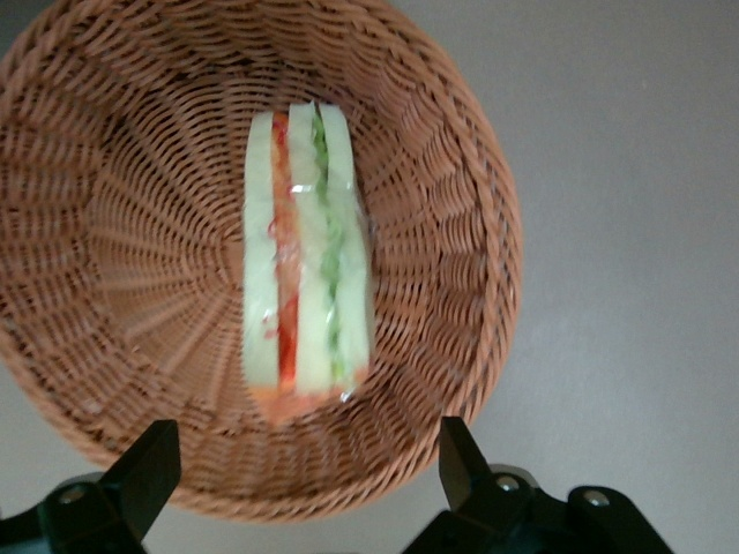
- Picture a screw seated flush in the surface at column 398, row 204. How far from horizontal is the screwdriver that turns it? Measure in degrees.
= 82
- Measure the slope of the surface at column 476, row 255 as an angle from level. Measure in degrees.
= 66
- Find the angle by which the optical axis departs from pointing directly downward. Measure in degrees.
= 12
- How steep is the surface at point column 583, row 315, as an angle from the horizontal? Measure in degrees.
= 0
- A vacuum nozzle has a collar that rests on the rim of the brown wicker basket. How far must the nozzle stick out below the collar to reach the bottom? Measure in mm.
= 45
